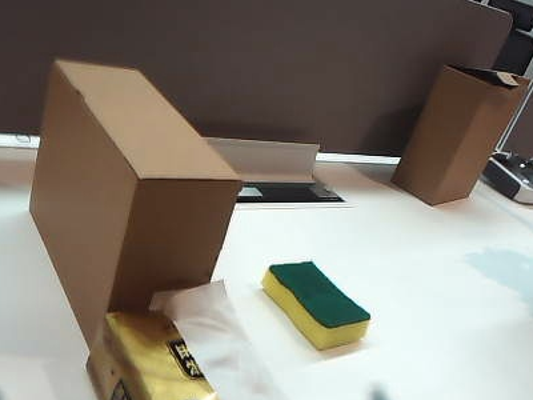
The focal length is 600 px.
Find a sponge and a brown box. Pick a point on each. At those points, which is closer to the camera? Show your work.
Sponge: at (329, 319), depth ≈ 60.8 cm
Brown box: at (133, 196), depth ≈ 43.4 cm
Depths: 43.4 < 60.8
Closer: brown box
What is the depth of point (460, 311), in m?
0.773
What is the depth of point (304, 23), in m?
0.912
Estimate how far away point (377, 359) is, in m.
0.623
